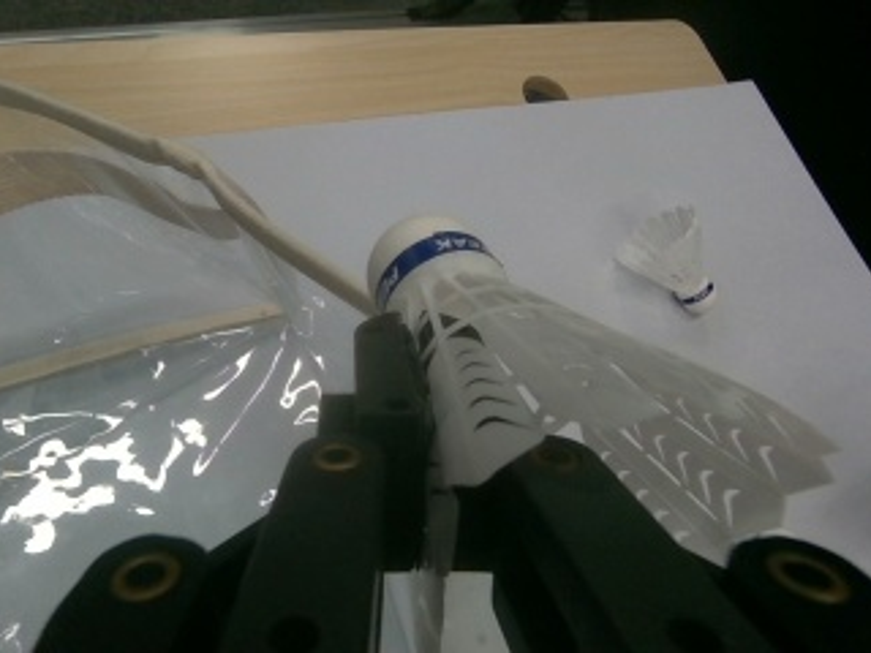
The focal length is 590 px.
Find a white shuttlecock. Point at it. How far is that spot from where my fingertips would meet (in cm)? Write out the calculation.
Where the fingertips would meet: at (404, 365), depth ≈ 11.4 cm
White shuttlecock: at (660, 251), depth ≈ 42.7 cm
Ahead = object depth − fingertip depth = 42.7 − 11.4 = 31.3 cm
Right of the fingertips ≈ 21.2 cm
Down from the fingertips ≈ -6.2 cm
Total distance = √(ahead² + right² + down²) = √(31.3² + 21.2² + (-6.2)²) = 38.3 cm
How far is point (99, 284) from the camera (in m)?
0.333
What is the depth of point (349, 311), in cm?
37.4
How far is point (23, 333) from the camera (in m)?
0.312
